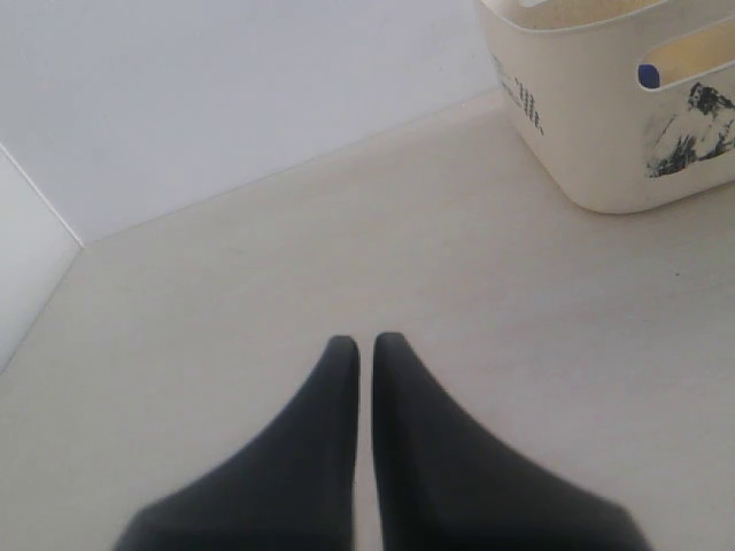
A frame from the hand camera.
What is the lateral distance, with direction, from the gripper tips to the blue cap at (648,77)? Measure in millimetres. Just the number. Use signs: + is right.
Answer: 176
In the gripper's camera frame: up or down to point at the blue cap at (648,77)?
Answer: up
how far ahead of the gripper tips is the blue cap at (648,77) along its axis
Measure in millimetres. Just the number.
Answer: 273
